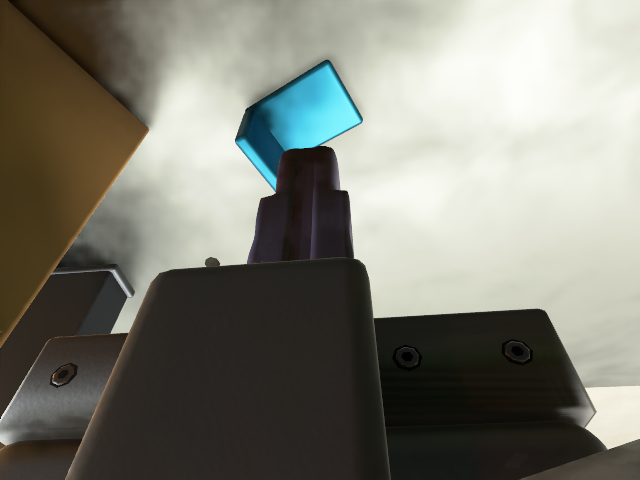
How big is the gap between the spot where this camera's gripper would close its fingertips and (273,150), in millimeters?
32

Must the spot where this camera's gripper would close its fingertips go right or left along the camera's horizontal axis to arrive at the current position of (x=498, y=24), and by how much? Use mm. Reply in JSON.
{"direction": "right", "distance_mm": 72}

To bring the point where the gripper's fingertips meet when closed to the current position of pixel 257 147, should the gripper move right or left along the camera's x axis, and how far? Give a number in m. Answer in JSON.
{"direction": "left", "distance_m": 0.022}

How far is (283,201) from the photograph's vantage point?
12.2 cm

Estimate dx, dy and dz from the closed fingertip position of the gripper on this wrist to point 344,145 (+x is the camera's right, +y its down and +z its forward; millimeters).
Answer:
(15, -22, 37)

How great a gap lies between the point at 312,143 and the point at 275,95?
27 mm

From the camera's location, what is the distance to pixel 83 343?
3.07 inches

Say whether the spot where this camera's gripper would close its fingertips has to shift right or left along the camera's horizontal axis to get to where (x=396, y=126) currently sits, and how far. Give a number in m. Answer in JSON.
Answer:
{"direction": "right", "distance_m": 0.038}

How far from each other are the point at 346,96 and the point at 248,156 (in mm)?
50

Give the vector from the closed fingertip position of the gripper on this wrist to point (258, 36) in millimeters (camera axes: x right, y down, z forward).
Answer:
(-21, -58, 5)

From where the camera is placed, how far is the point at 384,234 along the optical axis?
0.758 ft

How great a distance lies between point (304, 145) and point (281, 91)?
0.03 metres

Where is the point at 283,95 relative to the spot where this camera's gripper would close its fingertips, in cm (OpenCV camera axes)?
(-1.3, -3.8, 1.7)

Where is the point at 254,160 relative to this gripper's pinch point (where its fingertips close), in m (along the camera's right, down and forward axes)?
(-0.024, -0.009, 0.009)

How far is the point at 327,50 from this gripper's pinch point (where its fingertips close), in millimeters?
54

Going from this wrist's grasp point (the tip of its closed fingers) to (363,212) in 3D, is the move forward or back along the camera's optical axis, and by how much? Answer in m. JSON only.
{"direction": "forward", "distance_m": 0.064}

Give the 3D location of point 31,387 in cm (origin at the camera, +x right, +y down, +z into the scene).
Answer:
(-5.1, 2.6, 7.2)

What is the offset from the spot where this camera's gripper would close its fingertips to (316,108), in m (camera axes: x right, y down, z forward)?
(0.001, -0.034, 0.021)

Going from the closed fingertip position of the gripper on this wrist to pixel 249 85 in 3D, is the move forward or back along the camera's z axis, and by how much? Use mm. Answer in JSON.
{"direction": "forward", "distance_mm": 19}

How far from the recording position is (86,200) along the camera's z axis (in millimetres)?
143
